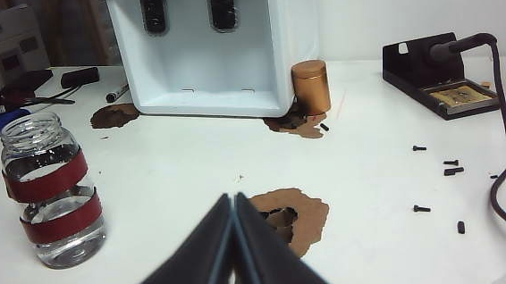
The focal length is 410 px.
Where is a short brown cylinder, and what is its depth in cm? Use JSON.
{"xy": [307, 73], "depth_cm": 53.8}
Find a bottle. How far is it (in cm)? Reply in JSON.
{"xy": [44, 162], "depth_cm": 32.3}
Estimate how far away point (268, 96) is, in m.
0.585
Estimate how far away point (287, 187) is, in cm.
41.6
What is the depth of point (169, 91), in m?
0.661
